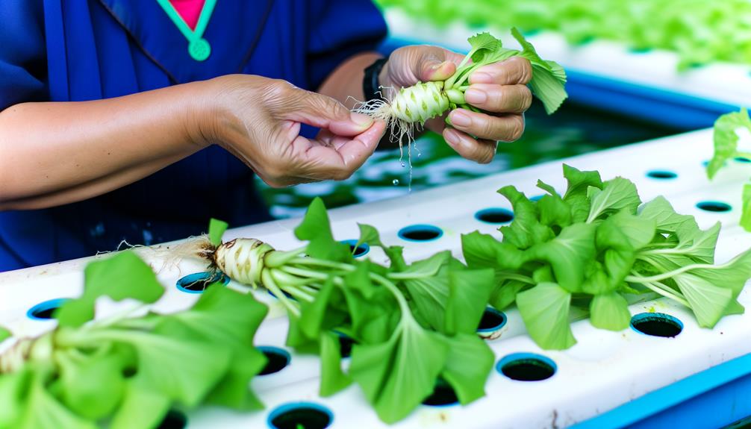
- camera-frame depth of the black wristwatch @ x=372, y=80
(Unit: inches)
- 46.1 in
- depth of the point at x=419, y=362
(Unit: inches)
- 29.7 in
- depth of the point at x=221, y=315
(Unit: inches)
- 29.6 in
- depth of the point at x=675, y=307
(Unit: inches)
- 34.8 in
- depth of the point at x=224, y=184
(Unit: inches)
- 47.3 in
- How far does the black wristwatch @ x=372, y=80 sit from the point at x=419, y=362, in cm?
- 47.9 cm
